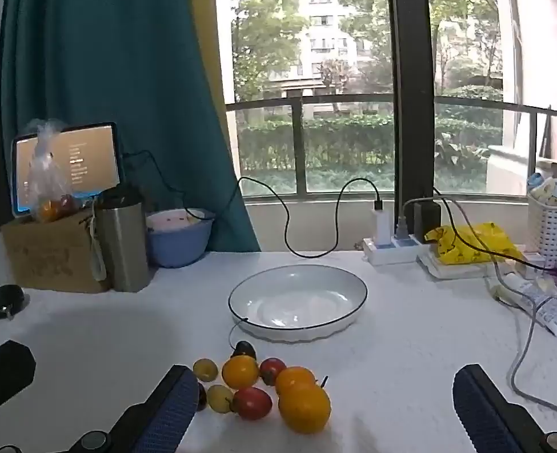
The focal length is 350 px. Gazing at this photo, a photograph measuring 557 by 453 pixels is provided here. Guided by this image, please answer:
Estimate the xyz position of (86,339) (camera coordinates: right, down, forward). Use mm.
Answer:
(-269, 143, 414)

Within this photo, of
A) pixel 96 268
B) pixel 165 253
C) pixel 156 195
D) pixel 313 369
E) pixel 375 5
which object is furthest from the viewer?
pixel 375 5

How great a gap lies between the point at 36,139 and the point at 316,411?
2.323 feet

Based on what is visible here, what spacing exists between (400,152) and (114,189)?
533 mm

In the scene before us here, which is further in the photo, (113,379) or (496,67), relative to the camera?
(496,67)

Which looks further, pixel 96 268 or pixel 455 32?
pixel 455 32

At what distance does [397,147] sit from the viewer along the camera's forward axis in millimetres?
681

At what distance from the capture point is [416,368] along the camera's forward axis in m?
0.310

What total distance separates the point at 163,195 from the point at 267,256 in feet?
0.944

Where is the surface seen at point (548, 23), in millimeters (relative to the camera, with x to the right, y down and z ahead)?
(1626, -1395, 1478)

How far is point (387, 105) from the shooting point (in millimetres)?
1935

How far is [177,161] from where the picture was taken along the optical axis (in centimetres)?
70.3

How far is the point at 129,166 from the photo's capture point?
2.387 feet

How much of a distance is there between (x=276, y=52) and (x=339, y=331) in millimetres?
1926

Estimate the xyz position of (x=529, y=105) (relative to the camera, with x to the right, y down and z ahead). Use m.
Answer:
(1.557, -0.844, 1.747)

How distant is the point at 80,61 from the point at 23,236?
381 millimetres

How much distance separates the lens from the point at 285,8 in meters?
1.828

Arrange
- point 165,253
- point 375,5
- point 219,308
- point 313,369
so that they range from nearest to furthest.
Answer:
point 313,369 → point 219,308 → point 165,253 → point 375,5

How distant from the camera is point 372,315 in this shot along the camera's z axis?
42.0 cm

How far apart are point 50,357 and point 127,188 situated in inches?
11.05

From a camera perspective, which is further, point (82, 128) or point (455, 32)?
point (455, 32)

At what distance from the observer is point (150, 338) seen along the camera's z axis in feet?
1.357

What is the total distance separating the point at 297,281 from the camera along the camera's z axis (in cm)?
50.5
